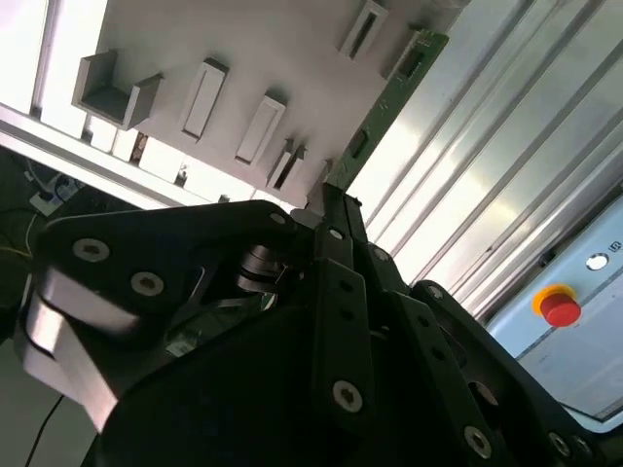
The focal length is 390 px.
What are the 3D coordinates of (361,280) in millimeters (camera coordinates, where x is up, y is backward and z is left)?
(-13, -102, -14)

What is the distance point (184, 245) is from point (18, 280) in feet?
5.63

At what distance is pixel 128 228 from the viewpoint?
8.4 cm

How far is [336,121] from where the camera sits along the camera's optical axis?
29.4 cm

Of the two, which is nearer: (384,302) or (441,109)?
(384,302)

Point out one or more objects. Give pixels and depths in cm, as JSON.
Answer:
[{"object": "ram", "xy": [389, 96], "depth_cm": 17.7}, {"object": "red stop button", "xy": [561, 306], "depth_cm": 32.6}]

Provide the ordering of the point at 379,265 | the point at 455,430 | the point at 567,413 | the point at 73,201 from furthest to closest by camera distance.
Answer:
the point at 73,201 → the point at 379,265 → the point at 567,413 → the point at 455,430

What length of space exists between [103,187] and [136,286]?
0.983 ft

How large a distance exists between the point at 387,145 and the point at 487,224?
121mm

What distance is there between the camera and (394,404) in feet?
0.26

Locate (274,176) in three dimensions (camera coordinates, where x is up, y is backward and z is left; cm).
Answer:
(4.1, -29.3, 2.7)

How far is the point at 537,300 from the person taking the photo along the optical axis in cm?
34.5

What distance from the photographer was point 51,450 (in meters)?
1.29

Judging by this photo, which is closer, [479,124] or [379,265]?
[379,265]

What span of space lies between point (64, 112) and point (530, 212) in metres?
0.40

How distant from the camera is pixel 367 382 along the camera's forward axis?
71mm

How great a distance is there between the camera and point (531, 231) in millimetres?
349

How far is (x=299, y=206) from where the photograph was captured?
0.33 metres
